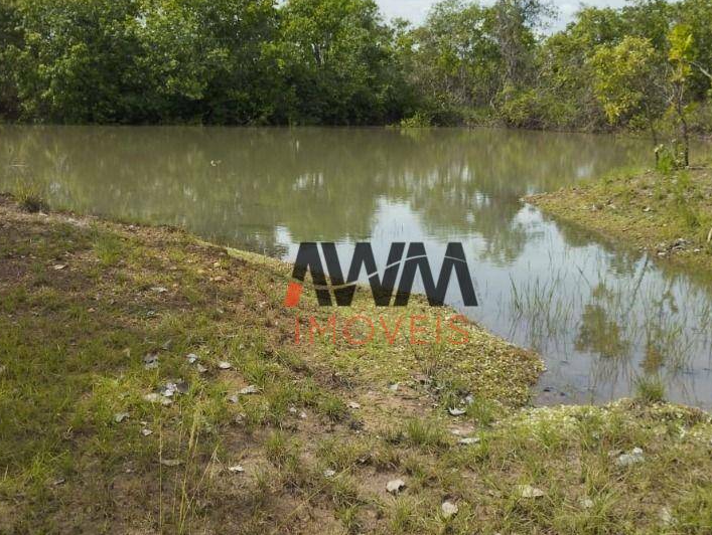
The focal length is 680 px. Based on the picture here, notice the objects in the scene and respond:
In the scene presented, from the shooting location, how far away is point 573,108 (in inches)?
1354

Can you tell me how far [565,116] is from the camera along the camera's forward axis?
3474 centimetres

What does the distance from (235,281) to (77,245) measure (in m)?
1.76

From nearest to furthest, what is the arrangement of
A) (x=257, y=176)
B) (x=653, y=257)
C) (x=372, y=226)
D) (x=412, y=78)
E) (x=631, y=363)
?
(x=631, y=363) < (x=653, y=257) < (x=372, y=226) < (x=257, y=176) < (x=412, y=78)

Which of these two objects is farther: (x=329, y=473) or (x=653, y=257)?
(x=653, y=257)

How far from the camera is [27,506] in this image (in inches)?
122

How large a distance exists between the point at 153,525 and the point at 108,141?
22.2 m

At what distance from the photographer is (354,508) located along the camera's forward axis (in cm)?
328

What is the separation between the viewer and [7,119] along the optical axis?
31152mm

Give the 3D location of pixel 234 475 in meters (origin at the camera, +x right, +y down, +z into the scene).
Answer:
(-0.62, 1.07, 3.50)

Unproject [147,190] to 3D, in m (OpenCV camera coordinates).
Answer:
(-4.18, -1.55, 13.64)

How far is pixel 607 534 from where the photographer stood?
316 centimetres

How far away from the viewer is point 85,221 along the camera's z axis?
866cm

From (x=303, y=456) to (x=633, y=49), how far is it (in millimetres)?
12328

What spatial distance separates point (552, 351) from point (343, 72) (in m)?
32.3

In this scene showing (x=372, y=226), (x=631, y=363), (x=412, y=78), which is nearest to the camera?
(x=631, y=363)

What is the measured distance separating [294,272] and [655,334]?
12.1 ft

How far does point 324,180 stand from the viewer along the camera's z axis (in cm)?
1584

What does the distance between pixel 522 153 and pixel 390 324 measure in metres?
19.3

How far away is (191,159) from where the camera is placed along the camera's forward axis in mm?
19059

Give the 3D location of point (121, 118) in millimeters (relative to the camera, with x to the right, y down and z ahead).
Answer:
(-10848, -6925, 31404)

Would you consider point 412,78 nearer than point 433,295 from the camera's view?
No

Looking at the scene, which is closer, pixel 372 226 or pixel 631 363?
pixel 631 363
